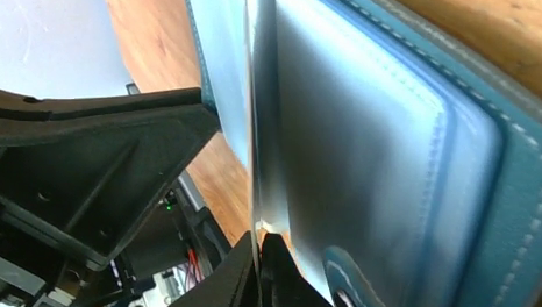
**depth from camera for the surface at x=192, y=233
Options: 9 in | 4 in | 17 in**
17 in

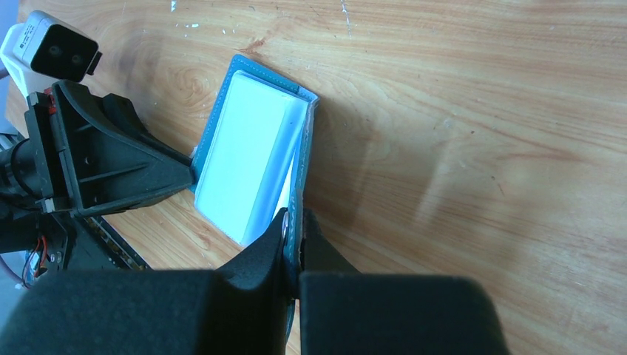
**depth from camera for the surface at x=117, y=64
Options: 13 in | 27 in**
13 in

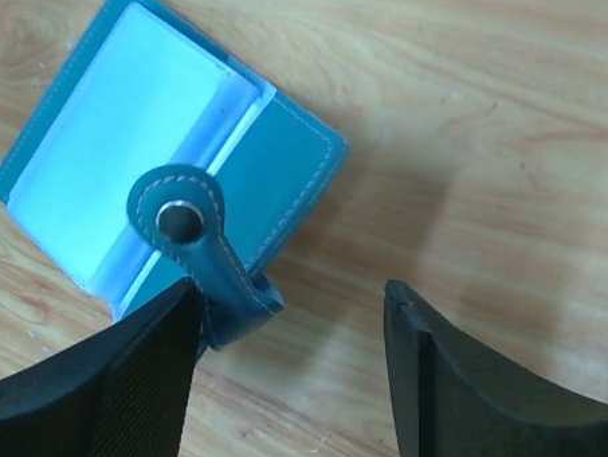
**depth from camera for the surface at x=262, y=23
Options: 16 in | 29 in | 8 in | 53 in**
8 in

